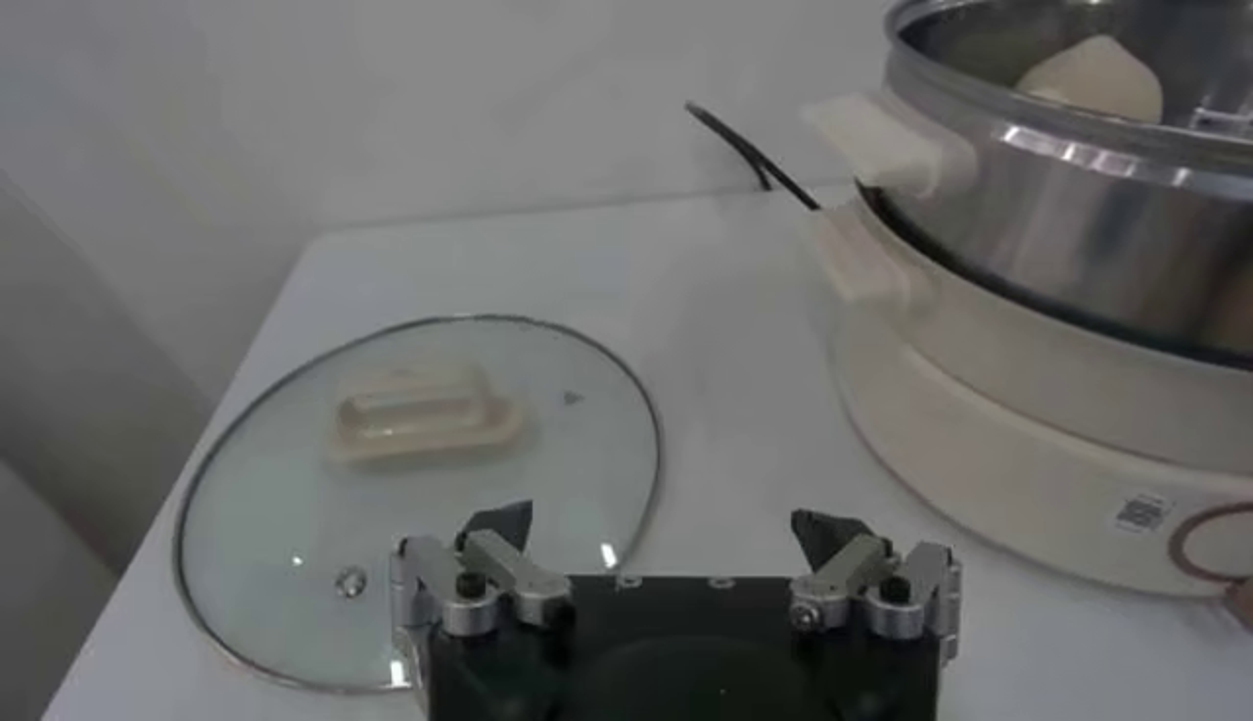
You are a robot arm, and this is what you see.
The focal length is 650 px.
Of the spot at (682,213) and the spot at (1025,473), the spot at (682,213) is lower.
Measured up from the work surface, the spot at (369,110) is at 11.1 centimeters.
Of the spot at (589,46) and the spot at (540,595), the spot at (540,595) is higher.
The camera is 30.9 centimeters above the work surface.
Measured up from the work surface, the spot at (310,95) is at 12.7 centimeters.
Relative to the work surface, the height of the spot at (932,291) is 13.4 centimeters.
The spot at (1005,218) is 17.9 centimeters above the work surface.
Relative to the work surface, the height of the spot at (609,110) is 9.5 centimeters.
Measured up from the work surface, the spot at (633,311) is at 0.0 centimeters.
